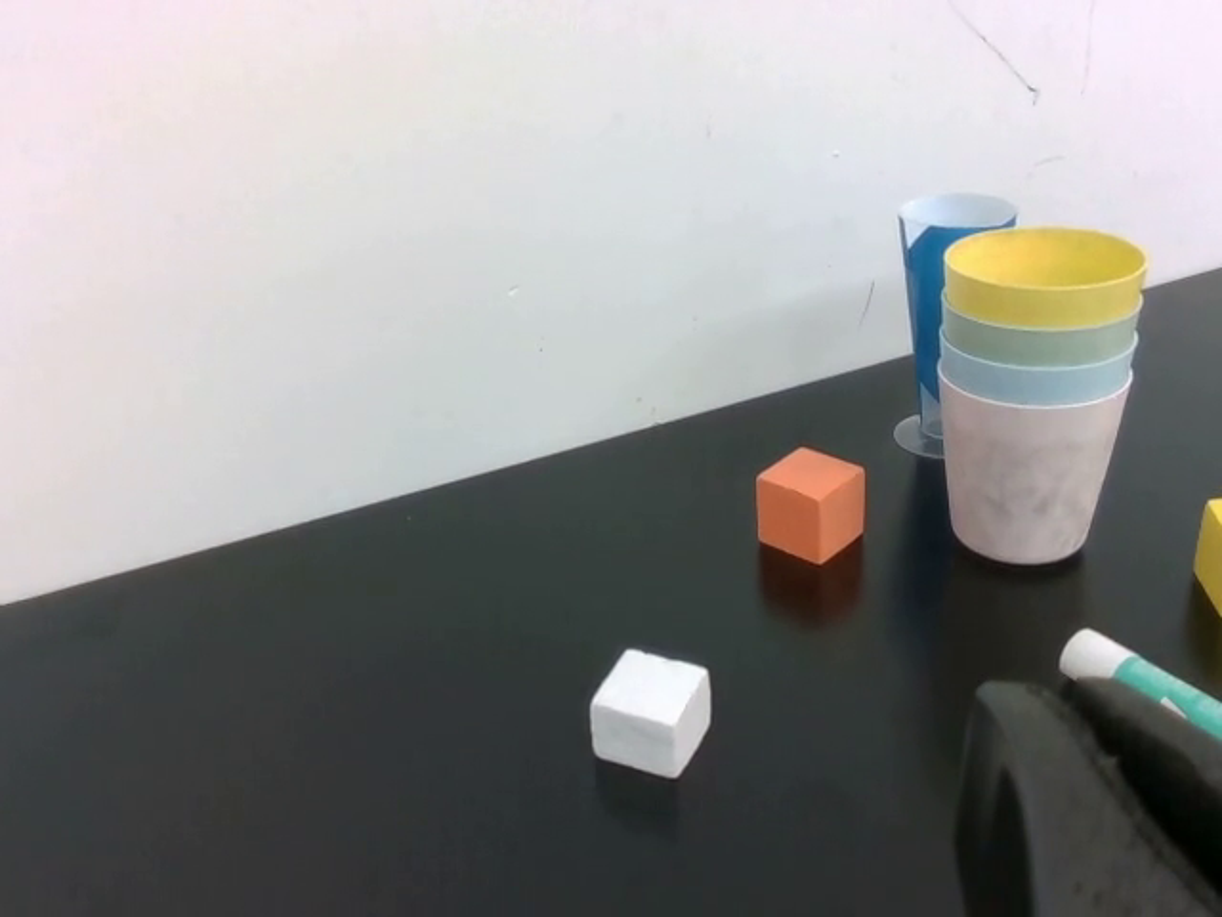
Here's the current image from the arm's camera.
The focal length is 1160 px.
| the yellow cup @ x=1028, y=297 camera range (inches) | 18.1 |
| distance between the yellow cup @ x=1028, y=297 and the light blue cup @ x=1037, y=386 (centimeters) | 3.7 |
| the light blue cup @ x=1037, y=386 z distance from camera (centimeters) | 46.9 |
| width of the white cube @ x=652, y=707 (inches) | 1.8 |
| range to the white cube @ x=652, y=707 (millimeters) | 426 |
